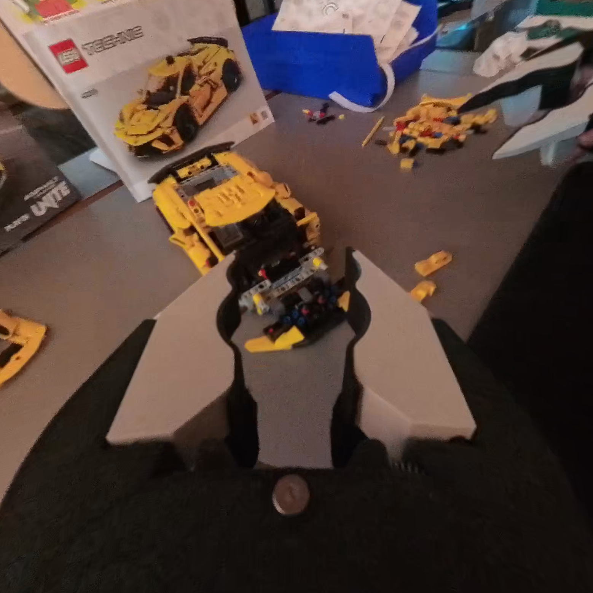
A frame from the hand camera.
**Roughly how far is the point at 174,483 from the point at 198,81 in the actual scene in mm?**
508

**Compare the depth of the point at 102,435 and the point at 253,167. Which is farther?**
point at 253,167

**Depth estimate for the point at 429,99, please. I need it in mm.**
465

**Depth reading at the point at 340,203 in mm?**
361

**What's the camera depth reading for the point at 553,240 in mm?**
262

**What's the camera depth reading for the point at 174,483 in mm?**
53

